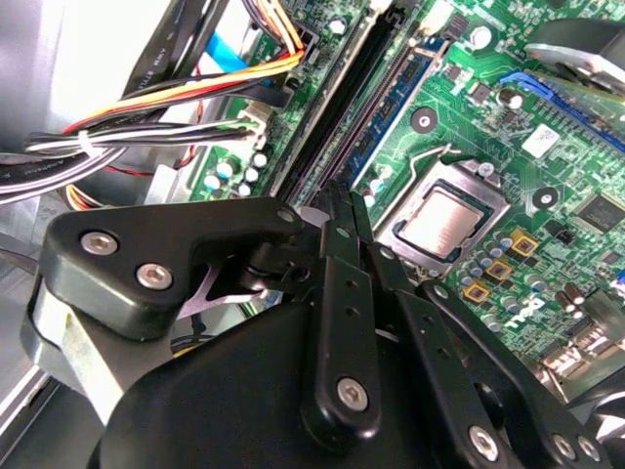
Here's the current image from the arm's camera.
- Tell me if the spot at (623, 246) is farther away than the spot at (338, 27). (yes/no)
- Yes.
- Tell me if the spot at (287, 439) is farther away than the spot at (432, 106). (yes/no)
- No.
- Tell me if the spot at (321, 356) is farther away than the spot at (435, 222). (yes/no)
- No.
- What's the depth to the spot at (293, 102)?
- 16.8 cm.
